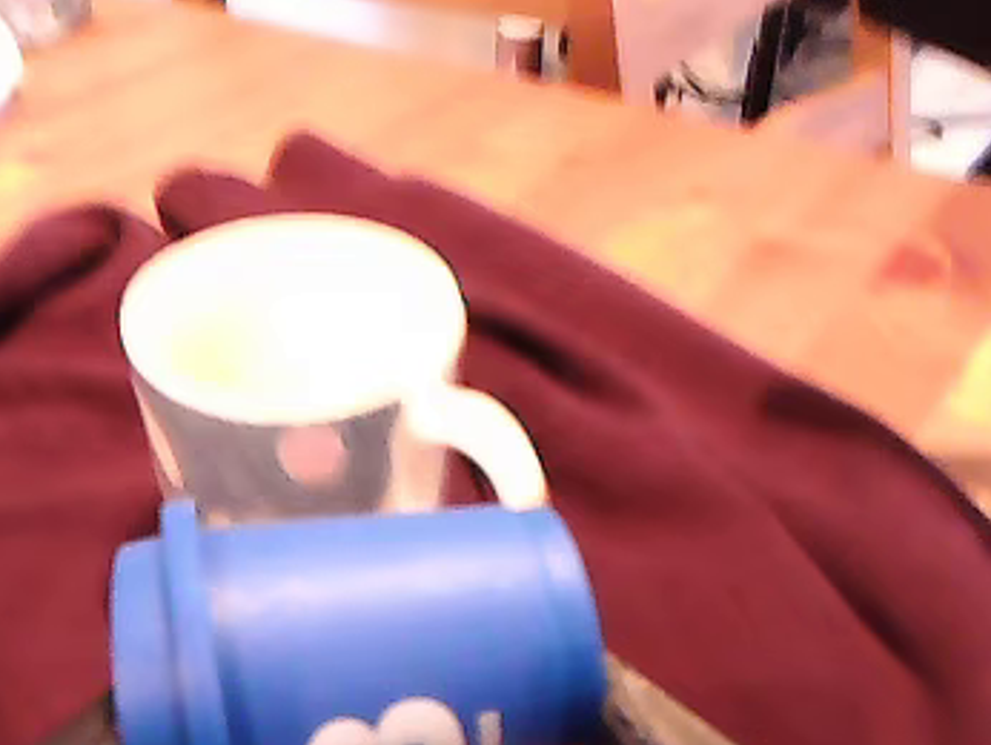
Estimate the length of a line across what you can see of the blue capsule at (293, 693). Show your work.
True size ≈ 4.5 cm
Edges: (113, 693), (605, 693)
Size in pixels = 605 - 113 = 492 px
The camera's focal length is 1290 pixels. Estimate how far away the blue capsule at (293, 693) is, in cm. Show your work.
Depth = focal length × true size / size in pixels = 1290 × 4.5 / 492 = 11.8 cm
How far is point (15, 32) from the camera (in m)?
0.699
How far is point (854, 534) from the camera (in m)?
0.337
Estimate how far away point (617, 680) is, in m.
0.121
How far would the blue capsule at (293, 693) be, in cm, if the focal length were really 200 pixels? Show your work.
Depth = focal length × true size / size in pixels = 200 × 4.5 / 492 = 1.8 cm
